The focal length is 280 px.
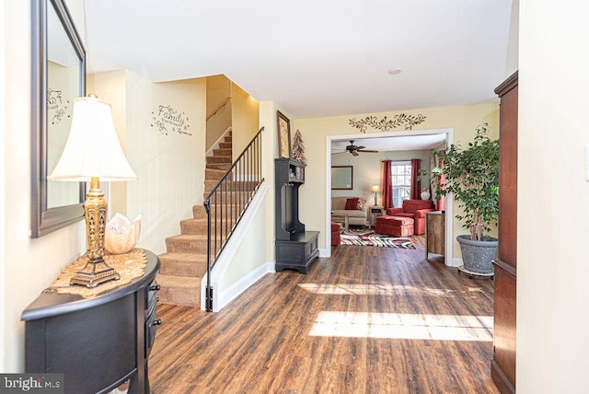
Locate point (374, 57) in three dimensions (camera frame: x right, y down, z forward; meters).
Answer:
(0.76, -1.33, 2.71)

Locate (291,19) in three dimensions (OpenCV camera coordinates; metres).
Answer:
(-0.02, -1.31, 2.10)

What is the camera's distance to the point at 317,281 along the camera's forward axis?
3.71m

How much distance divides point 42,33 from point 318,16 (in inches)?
66.0

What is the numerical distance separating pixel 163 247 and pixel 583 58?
374 centimetres

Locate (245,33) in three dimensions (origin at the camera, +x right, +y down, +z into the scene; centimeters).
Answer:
(-40, -132, 229)

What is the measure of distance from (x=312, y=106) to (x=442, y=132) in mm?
2130

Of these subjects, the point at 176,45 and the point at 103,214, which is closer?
the point at 103,214

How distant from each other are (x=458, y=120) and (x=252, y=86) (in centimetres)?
321

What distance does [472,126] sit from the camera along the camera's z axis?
4355mm

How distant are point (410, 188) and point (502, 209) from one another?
25.1 ft

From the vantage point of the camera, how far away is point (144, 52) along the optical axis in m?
2.61

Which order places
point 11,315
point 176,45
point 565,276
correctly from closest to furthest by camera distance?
point 11,315
point 565,276
point 176,45

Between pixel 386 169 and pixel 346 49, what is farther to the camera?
pixel 386 169

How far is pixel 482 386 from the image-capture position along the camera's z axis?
5.54 ft

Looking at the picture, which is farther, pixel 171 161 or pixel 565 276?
pixel 171 161

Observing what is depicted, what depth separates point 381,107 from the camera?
439 cm

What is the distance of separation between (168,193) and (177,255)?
79 cm

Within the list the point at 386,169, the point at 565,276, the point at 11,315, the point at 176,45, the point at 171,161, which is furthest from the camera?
the point at 386,169

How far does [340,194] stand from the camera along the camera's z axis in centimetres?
974

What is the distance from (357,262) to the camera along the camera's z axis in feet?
15.3

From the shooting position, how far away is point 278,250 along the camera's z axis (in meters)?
4.18

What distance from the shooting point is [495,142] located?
387cm
